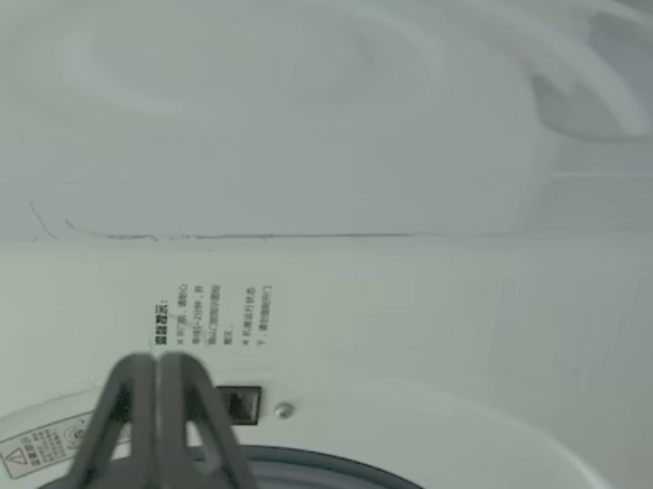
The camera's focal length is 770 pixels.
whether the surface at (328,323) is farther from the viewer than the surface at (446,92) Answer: no
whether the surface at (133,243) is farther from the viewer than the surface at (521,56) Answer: no
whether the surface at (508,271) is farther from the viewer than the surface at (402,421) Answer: no
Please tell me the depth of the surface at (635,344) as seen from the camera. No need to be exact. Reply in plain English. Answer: Around 0.36 metres.
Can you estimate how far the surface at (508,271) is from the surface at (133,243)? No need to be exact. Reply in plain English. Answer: I get 0.15 metres.
